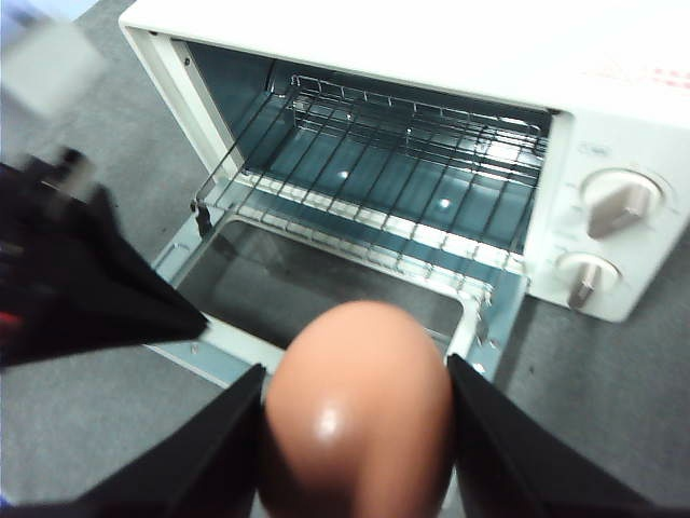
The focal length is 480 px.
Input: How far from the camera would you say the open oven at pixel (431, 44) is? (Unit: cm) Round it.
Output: It's roughly 26 centimeters from the lens.
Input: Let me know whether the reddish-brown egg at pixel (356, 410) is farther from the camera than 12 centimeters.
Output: No
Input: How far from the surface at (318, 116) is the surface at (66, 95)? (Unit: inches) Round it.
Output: Just about 13 inches.
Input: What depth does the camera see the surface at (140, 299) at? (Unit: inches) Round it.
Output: Somewhere near 9 inches.
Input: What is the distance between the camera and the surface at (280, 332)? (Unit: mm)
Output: It's about 402 millimeters away.
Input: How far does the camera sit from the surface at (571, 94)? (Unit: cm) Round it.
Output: That's 22 centimeters.
